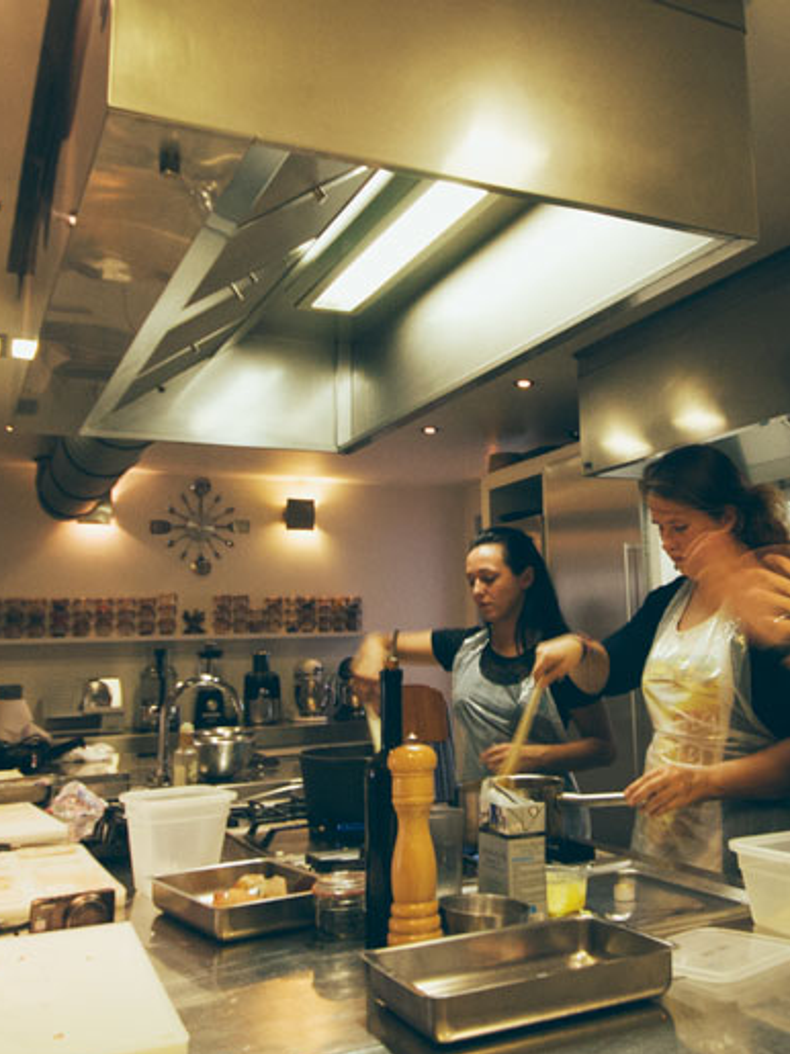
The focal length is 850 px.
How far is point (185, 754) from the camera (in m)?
2.307
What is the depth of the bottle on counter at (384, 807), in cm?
105.5
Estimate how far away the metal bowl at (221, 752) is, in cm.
254.7
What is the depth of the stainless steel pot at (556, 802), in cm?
138.2
